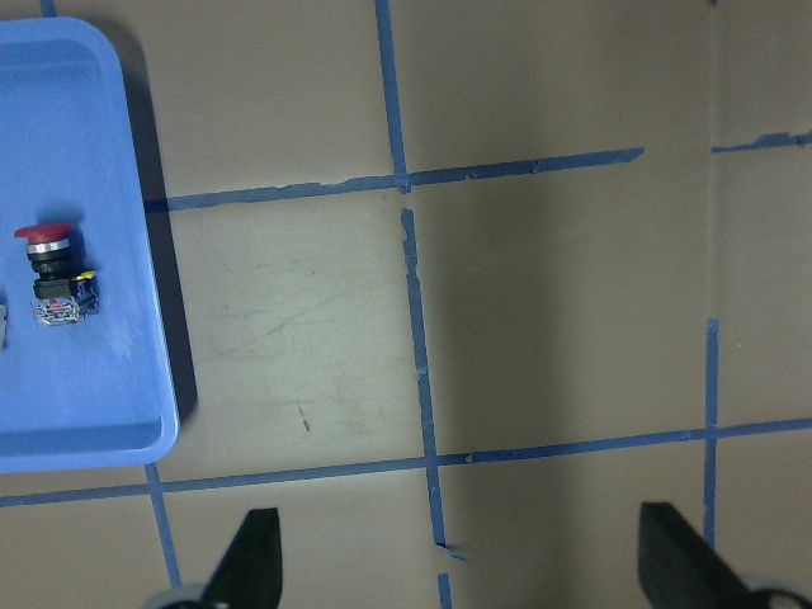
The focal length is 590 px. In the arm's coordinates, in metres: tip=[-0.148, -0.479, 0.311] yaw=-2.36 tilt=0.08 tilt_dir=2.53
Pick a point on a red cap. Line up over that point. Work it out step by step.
Red cap: at (43, 234)
Going straight down, the gripper lands at: (421, 303)
Error right in the image ≈ -0.273 m
Error up in the image ≈ 0.065 m
Image right, in the arm's axes = (cos(yaw), sin(yaw)) = (cos(-2.36), sin(-2.36)) = (-0.710, -0.704)
Image up, in the arm's axes = (-sin(yaw), cos(yaw)) = (0.704, -0.710)
Move = error right × image right + error up × image up = -0.273 × (-0.710, -0.704) + 0.065 × (0.704, -0.710) = (0.240, 0.146) m
Target = tip + move = (-0.148, -0.479) + (0.240, 0.146) = (0.092, -0.333) m
Length of the move = √(0.240² + 0.146²) = 0.281 m
Already lined up (within 0.02 m)? 0.281 ≥ 0.02, so no
